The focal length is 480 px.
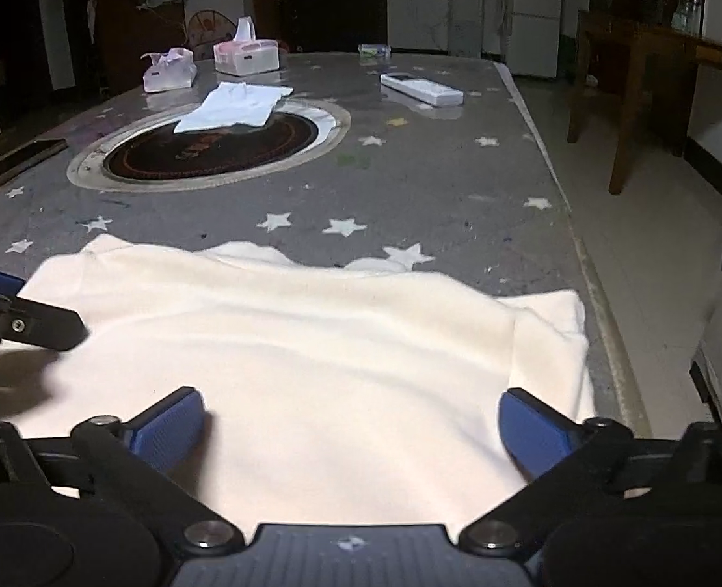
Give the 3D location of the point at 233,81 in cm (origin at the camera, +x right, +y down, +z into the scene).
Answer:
(-21.3, -35.3, 73.2)

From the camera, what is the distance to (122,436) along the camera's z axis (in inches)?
3.57

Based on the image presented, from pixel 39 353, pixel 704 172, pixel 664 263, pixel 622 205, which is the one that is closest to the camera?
pixel 39 353

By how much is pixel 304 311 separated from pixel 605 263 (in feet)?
5.028

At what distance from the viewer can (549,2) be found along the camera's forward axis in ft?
11.431

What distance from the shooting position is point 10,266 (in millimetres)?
277

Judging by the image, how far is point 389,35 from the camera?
168.80 inches

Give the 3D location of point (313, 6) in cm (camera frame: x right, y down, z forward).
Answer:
(-45.6, -282.7, 416.1)

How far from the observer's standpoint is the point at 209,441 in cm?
13.7

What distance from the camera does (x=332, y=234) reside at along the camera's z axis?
299 millimetres

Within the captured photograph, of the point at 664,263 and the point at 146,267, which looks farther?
the point at 664,263

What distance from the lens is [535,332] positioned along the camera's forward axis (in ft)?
0.546

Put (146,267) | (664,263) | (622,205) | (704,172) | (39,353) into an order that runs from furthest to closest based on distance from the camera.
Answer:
(704,172), (622,205), (664,263), (146,267), (39,353)

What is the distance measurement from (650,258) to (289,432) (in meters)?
1.740

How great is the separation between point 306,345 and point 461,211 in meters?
0.188

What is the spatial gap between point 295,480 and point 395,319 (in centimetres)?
8.1

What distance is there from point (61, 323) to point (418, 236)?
8.17 inches

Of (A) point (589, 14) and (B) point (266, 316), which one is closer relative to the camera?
(B) point (266, 316)

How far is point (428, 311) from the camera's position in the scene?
186 mm

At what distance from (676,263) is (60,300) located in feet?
5.945

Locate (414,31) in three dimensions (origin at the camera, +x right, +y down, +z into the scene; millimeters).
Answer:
(538, -2554, 4217)

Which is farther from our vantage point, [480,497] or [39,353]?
[39,353]

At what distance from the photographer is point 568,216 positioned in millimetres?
322
